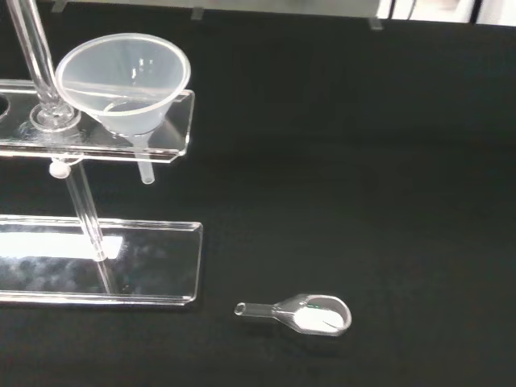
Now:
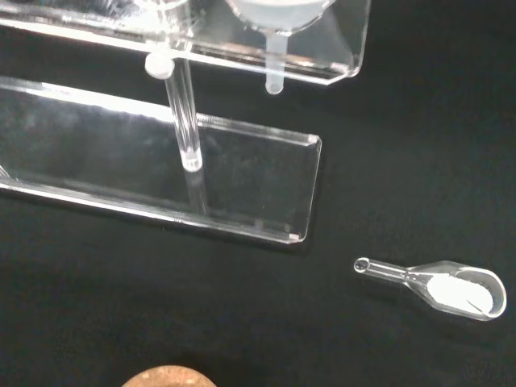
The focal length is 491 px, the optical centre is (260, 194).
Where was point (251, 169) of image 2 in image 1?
[148, 253]
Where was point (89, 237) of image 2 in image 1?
[14, 325]
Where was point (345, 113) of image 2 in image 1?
[220, 203]
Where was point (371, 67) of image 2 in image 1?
[236, 170]
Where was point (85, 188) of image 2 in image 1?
[8, 288]
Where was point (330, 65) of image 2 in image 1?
[169, 150]
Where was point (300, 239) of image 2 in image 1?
[191, 298]
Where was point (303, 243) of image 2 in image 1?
[195, 302]
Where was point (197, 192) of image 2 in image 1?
[104, 276]
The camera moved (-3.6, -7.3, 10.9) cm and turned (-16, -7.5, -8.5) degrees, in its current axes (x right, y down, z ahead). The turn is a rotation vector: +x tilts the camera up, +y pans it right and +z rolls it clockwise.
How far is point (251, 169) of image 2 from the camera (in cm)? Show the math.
Same point in image 1: (148, 253)
Lens distortion: small
With the camera's turn undone = (148, 253) rotated by (16, 7.5, 8.5) degrees = (216, 103)
Disparity in y = 103 - 169 = -66 px
Pixels from centre = 103 - 194 = -91 px
Depth = (focal length × move down - pixels from centre × move ahead) / disparity = (491 × (-7.3) - (-91) × 10.9) / (-66) = (-3584.3 - (-991.9)) / (-66) = -2592.4 / (-66) = 39.3 cm
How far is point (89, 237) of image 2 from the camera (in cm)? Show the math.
Same point in image 1: (14, 325)
Lens distortion: small
With the camera's turn undone = (14, 325) rotated by (16, 7.5, 8.5) degrees = (89, 152)
Disparity in y = 152 - 237 = -85 px
Pixels from centre = 152 - 194 = -42 px
Depth = (focal length × move down - pixels from centre × move ahead) / disparity = (491 × (-7.3) - (-42) × 10.9) / (-85) = (-3584.3 - (-457.8)) / (-85) = -3126.5 / (-85) = 36.8 cm
